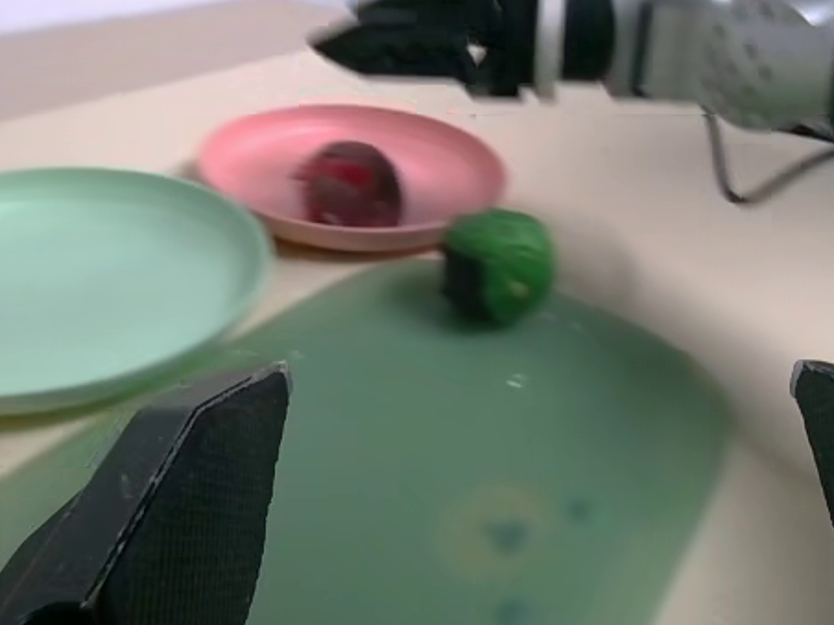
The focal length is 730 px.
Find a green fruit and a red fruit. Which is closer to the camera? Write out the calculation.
Green fruit: pixel (499, 262), depth ≈ 32.8 cm
Red fruit: pixel (351, 183), depth ≈ 38.3 cm
Depths: 32.8 < 38.3
Closer: green fruit
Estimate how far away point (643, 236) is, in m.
0.468
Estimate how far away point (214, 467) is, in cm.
7.6
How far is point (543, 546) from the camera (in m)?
0.253
